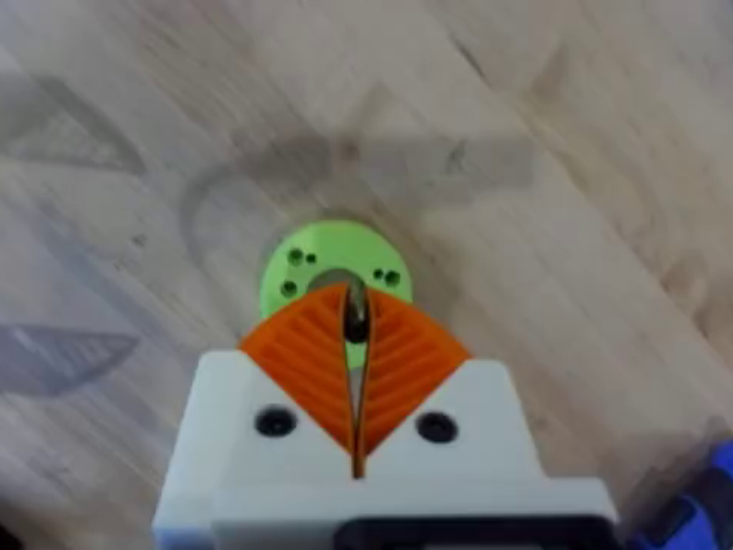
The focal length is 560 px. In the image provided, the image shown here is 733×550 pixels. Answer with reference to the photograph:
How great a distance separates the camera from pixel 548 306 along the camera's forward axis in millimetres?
360

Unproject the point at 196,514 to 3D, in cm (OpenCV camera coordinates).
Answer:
(-3.4, 4.8, 11.1)

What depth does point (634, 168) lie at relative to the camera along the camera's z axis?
1.127 ft

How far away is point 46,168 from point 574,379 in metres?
0.348

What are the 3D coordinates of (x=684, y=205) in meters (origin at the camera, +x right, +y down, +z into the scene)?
(0.196, -0.043, 0.354)

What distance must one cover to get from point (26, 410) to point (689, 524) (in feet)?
1.409

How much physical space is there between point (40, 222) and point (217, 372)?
0.225m

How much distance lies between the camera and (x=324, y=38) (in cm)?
30.3

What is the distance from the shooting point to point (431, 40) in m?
0.310

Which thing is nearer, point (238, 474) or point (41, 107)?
point (238, 474)

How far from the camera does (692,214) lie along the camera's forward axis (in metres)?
0.356

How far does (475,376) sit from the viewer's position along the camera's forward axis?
0.152 m

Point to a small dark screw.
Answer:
(356, 313)

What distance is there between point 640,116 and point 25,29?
34.7 cm

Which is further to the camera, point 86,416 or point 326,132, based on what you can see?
point 86,416

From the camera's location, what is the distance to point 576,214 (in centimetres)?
34.7

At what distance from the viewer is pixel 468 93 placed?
32.0cm
